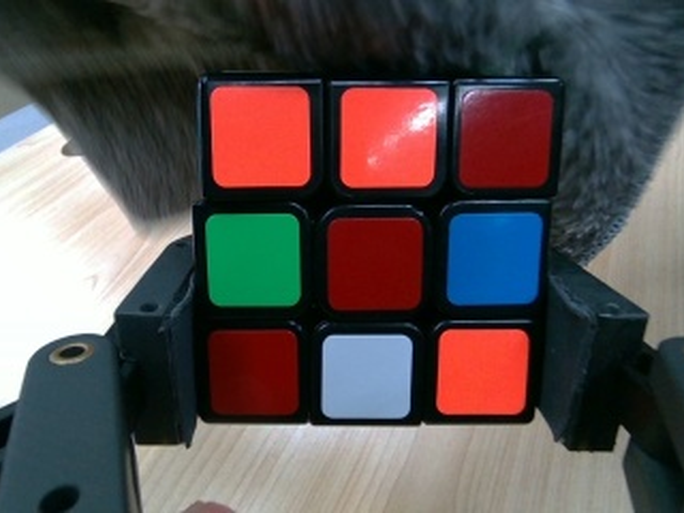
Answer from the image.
the colour-tiled puzzle cube breadth - 0.062 m.
the colour-tiled puzzle cube z-depth - 0.080 m.
